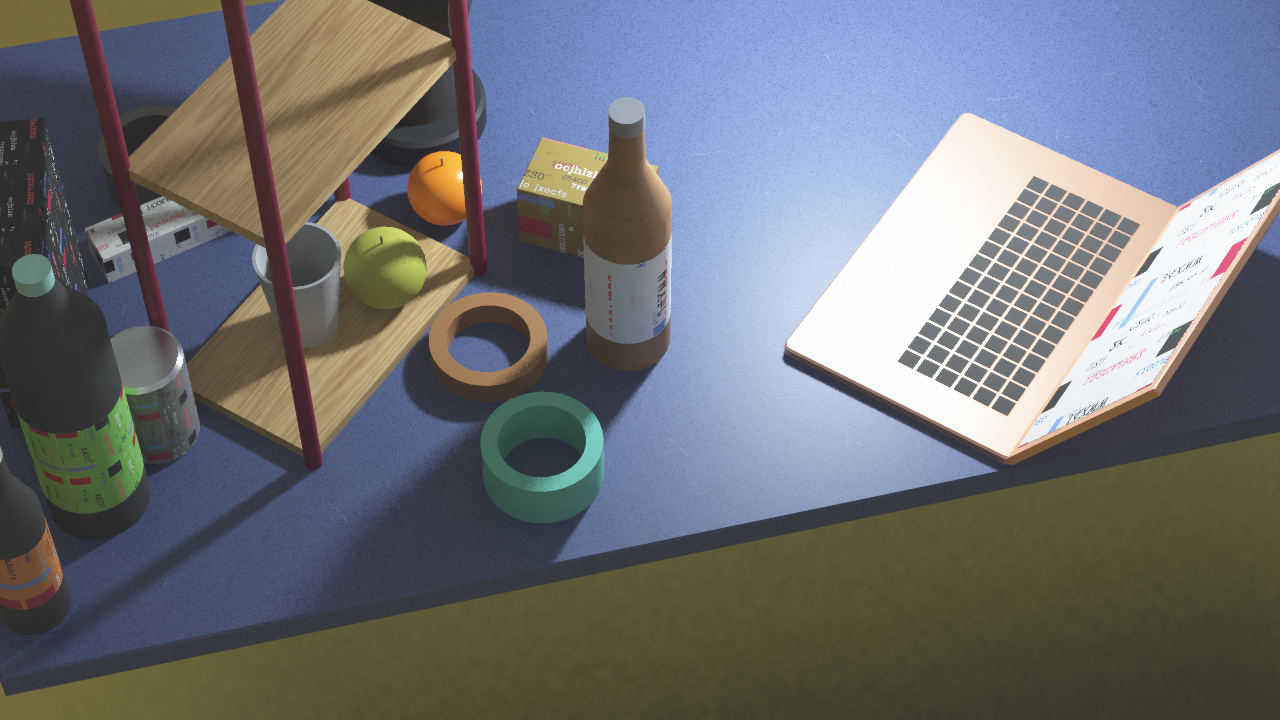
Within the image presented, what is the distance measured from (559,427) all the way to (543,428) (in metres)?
0.01

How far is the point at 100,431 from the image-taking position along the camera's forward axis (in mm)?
2087

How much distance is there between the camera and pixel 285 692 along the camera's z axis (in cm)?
279.7

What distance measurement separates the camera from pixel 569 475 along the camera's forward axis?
7.138ft

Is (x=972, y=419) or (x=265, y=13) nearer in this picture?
(x=972, y=419)

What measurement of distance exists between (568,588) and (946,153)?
72.8 centimetres

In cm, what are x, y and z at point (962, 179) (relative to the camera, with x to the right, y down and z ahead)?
(30.5, -17.1, 242.6)

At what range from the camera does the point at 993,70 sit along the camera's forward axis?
2529 mm

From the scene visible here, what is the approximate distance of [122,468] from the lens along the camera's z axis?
84.32 inches

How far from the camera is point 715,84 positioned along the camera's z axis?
2518 millimetres

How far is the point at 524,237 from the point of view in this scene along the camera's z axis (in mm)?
2389

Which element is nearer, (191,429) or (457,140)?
(191,429)

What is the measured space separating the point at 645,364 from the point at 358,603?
1.137 feet

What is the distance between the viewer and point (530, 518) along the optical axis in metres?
2.20

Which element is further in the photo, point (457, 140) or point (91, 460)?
point (457, 140)

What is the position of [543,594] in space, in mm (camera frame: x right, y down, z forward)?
(-108, 263, 2873)

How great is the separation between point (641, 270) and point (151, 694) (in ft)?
3.01
